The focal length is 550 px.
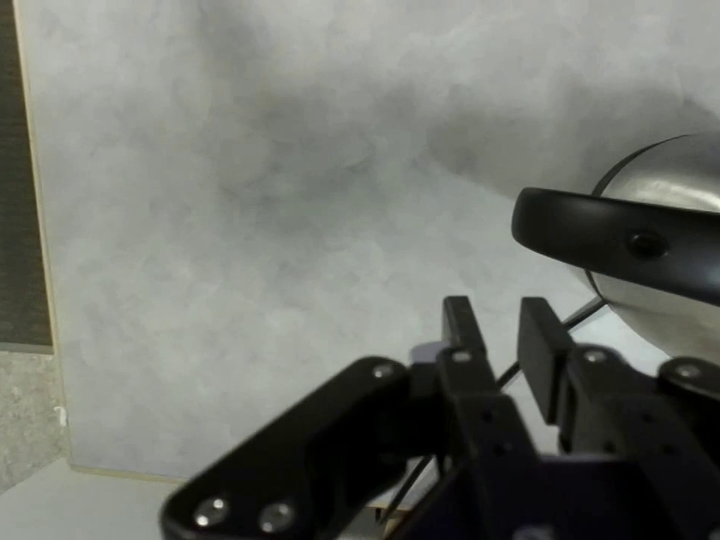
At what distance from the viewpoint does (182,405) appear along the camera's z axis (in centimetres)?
60.5

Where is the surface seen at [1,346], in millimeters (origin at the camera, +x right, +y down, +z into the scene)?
(-1009, 218, 1635)

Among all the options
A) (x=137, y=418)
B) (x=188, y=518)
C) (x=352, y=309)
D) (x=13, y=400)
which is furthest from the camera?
(x=13, y=400)

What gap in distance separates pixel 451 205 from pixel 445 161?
0.039 m

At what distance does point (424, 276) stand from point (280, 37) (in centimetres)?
25.3

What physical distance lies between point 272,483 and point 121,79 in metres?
0.562

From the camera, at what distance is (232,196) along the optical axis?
545 mm

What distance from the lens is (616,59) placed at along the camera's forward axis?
1.422ft

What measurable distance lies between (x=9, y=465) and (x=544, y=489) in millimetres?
2005

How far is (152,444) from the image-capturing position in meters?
0.625

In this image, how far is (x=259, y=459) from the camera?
0.308ft

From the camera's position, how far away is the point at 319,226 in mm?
527

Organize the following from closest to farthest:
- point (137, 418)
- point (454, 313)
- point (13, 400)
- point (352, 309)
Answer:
point (454, 313) → point (352, 309) → point (137, 418) → point (13, 400)

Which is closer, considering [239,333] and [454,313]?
[454,313]

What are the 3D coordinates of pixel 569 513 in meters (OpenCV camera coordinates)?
(0.030, 0.035, 0.076)

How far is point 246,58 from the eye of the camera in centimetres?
51.8

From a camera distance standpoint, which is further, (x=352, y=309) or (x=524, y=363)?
(x=352, y=309)

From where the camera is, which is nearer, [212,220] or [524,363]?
[524,363]

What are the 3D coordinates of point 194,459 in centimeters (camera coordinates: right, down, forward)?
(-17.9, 20.6, 61.3)

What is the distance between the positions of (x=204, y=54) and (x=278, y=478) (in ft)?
1.692

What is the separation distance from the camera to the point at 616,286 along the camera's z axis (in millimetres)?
308

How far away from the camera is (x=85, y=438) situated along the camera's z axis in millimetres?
649

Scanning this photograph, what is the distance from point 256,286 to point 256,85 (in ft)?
0.626
